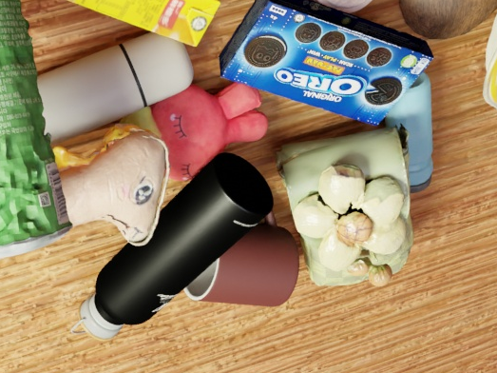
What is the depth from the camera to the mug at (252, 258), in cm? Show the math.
Edges: (184, 292), (273, 214)
Actual size across the view ≈ 10.6 cm
Size in pixels = √((273 - 184)² + (292 - 214)²) = 118 px
Focal length ≈ 870 px
Depth = focal length × actual size / size in pixels = 870 × 10.6 / 118 = 78.2 cm
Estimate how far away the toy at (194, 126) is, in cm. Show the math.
Edges: (121, 120), (268, 125)
Actual size across the view ≈ 11.8 cm
Size in pixels = √((268 - 121)² + (125 - 120)²) = 147 px
Depth = focal length × actual size / size in pixels = 870 × 11.8 / 147 = 69.8 cm
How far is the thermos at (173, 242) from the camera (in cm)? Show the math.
Edges: (90, 334), (257, 169)
Actual size across the view ≈ 19.8 cm
Size in pixels = √((257 - 90)² + (334 - 169)²) = 235 px
Depth = focal length × actual size / size in pixels = 870 × 19.8 / 235 = 73.3 cm
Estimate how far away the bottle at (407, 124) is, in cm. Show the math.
Edges: (417, 77), (421, 190)
Actual size across the view ≈ 10.2 cm
Size in pixels = √((421 - 417)² + (190 - 77)²) = 113 px
Depth = focal length × actual size / size in pixels = 870 × 10.2 / 113 = 78.5 cm
